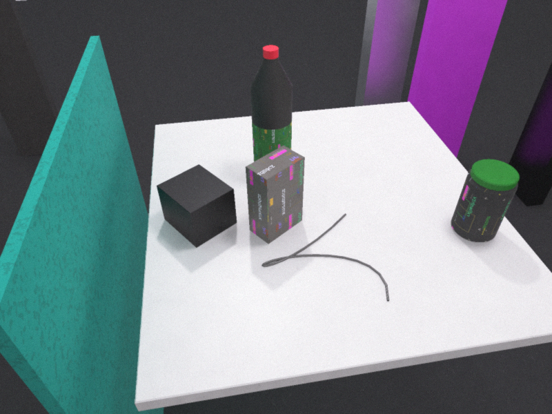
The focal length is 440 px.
How far from the box at (275, 193) is the jar at (484, 200)?
Around 38.8 centimeters.
Measure how far the point at (301, 214) and the point at (243, 172) are from each other.
Looks like 22.2 centimeters.
What's the distance from my viewpoint to the jar at (484, 200)?
Roughly 80.9 centimeters.
What's the distance to the box at (275, 193) from the camera position?
81.4 centimeters, roughly.
